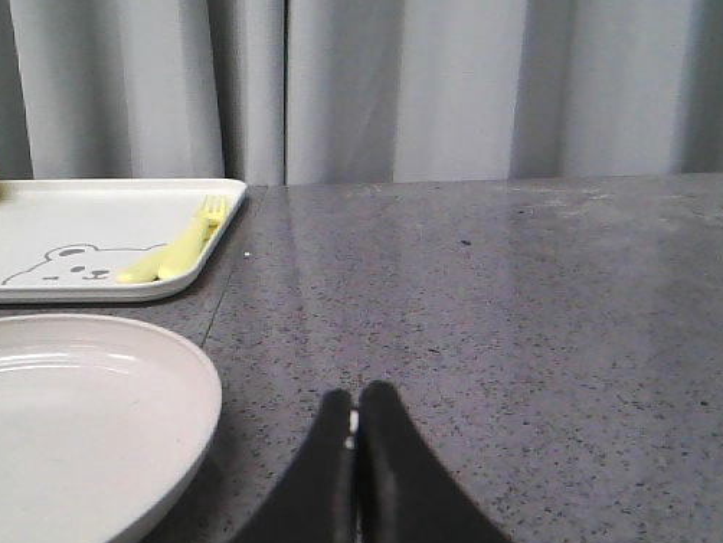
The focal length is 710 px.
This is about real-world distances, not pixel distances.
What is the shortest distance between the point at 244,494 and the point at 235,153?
50.3 centimetres

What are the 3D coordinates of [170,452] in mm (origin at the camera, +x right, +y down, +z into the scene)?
(-77, 73, 289)

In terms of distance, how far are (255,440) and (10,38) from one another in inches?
22.33

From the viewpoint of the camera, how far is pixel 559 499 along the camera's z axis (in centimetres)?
26.9

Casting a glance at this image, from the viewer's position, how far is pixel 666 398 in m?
0.333

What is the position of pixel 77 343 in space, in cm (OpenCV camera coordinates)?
(-14.1, 3.6, 35.4)

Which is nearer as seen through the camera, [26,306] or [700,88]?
[26,306]

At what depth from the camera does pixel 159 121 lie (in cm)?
69.8

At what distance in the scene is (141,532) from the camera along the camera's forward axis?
0.228 m

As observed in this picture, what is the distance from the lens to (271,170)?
2.340 ft

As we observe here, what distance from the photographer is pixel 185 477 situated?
23.9 centimetres

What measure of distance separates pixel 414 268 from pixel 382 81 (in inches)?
11.35

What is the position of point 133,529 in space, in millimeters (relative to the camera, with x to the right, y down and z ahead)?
(-70, 79, 221)

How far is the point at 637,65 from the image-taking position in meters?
0.706

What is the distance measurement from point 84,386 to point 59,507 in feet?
0.272

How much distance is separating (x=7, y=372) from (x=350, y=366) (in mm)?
167

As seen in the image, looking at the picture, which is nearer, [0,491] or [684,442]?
[0,491]

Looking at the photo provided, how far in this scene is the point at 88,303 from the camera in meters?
0.441

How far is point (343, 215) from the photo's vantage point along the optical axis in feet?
2.002

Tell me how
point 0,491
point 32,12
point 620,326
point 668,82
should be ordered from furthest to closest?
point 668,82 → point 32,12 → point 620,326 → point 0,491

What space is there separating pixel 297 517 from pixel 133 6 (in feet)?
2.217

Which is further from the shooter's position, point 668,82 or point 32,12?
point 668,82

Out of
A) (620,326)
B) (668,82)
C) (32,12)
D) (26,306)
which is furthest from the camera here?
(668,82)
